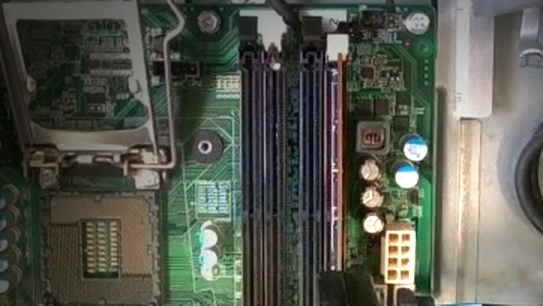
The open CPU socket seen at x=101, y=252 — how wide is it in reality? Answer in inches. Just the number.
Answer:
1.6
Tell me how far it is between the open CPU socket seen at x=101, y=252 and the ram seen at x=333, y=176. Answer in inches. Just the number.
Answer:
3.5
